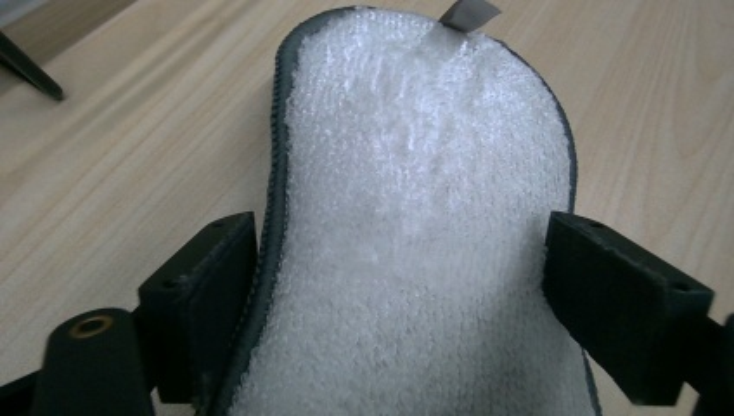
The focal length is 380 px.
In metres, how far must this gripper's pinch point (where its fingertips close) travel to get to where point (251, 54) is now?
0.082

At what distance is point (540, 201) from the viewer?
0.325 feet

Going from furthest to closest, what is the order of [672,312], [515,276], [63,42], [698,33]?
[698,33] > [63,42] > [515,276] > [672,312]

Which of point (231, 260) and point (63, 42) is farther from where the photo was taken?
point (63, 42)

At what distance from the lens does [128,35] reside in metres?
0.130

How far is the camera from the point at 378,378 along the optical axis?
0.254 feet

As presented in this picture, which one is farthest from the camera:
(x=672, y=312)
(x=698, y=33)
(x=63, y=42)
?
(x=698, y=33)

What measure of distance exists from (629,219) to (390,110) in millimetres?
91

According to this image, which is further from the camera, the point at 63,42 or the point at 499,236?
the point at 63,42

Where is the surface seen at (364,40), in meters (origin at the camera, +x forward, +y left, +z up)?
(0.108, 0.001, 0.048)

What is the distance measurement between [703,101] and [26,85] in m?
0.245

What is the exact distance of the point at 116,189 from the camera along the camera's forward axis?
11.0cm

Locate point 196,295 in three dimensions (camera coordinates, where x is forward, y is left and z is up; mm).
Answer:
(62, 28, -14)

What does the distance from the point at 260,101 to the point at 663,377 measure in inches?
4.91

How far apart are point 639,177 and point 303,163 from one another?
11.9 centimetres

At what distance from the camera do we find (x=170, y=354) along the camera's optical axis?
0.199 feet

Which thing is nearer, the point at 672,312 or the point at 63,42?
the point at 672,312

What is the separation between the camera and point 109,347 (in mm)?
52

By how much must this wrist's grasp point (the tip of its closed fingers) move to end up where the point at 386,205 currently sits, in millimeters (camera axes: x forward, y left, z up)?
(-21, 5, 8)

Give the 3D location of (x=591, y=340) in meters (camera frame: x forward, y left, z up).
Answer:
(0.077, -0.046, -0.027)

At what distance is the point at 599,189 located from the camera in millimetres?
129

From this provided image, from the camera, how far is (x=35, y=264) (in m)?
0.100

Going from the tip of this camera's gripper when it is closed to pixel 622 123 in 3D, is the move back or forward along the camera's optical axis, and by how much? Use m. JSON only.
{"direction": "forward", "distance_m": 0.027}

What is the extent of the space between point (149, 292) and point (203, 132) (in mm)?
74

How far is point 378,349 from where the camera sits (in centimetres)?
8.0

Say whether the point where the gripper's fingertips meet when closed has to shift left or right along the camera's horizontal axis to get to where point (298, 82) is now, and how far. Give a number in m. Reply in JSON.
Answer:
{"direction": "left", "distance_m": 0.028}

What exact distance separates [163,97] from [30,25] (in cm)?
5.2
